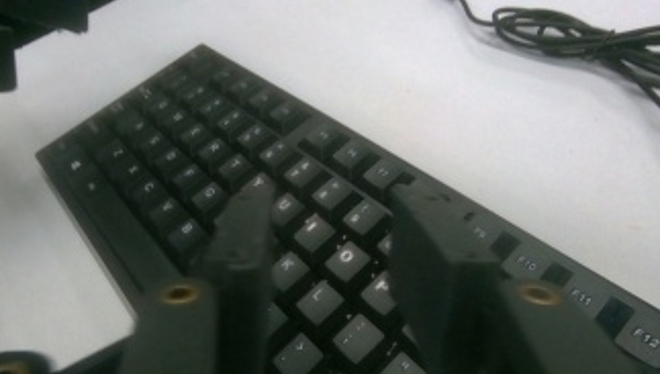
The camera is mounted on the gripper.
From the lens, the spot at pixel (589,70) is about 25.4cm away.
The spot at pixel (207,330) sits 6.1cm from the camera.
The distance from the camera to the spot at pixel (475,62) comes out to 27.2cm.
